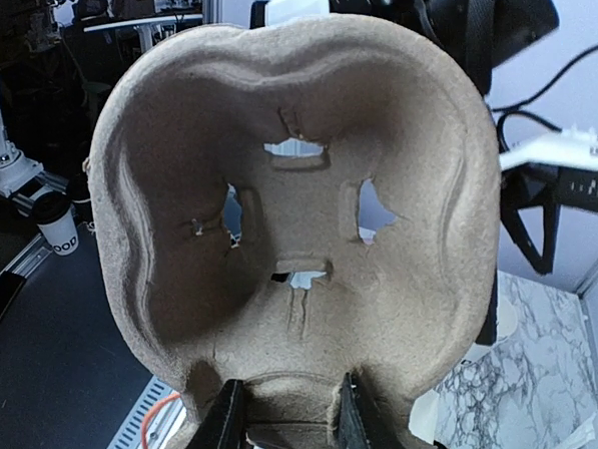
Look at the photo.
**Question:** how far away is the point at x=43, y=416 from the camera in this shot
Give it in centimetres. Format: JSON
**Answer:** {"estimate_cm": 37.5}

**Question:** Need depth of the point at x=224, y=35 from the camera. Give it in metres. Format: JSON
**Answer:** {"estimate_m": 0.066}

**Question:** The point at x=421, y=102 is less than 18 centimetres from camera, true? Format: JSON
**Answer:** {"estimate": true}

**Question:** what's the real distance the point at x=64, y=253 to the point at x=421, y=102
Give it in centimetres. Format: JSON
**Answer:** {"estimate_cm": 75.7}

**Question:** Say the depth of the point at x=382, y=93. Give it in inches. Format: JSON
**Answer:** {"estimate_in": 3.1}

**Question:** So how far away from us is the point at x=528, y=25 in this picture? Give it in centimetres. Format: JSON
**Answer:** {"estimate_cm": 12.1}

